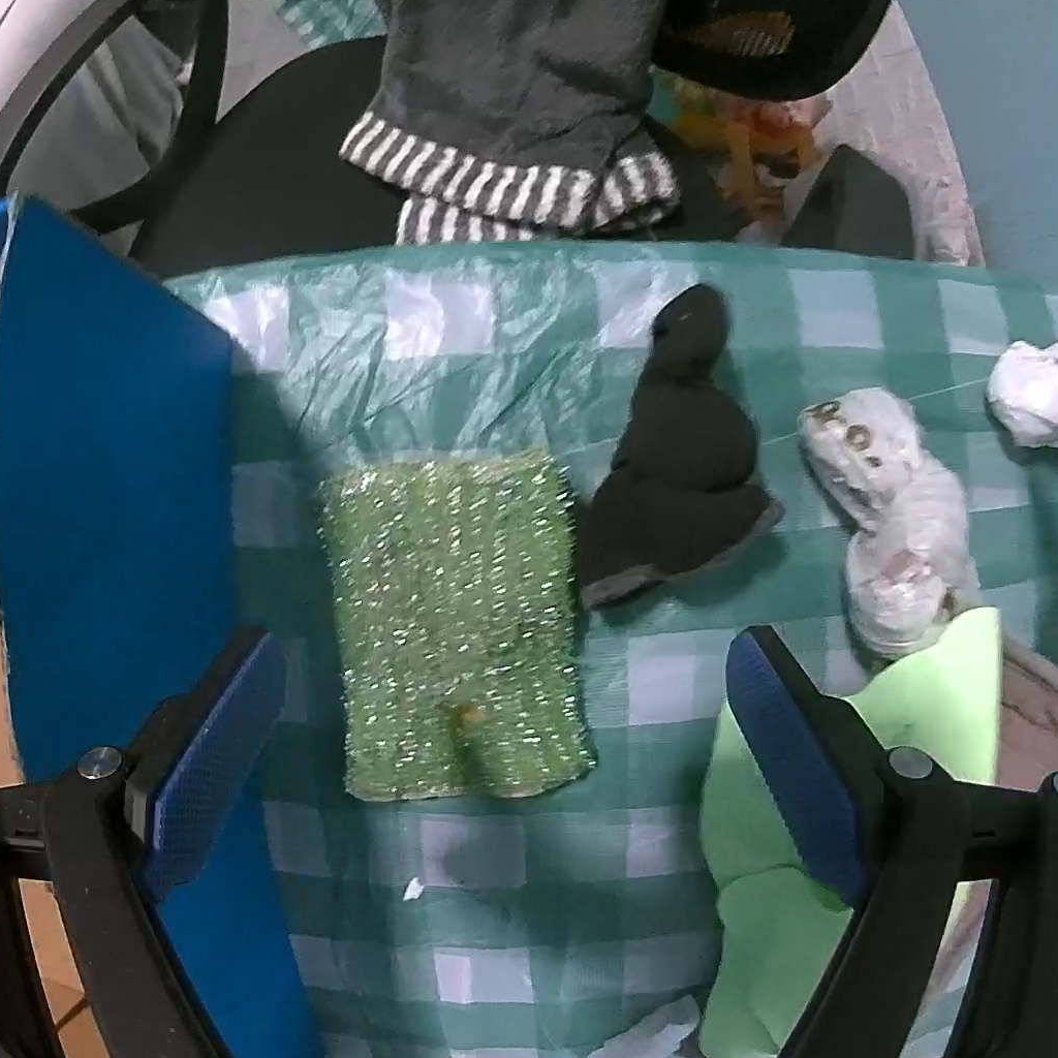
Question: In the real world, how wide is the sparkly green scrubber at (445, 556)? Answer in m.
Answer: Approx. 0.071 m

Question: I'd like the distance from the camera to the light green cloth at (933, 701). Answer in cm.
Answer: Approx. 13.9 cm

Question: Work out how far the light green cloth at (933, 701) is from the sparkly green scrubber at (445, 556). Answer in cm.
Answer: Approx. 15.0 cm

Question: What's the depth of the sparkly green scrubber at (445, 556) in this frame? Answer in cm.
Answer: Approx. 18.3 cm

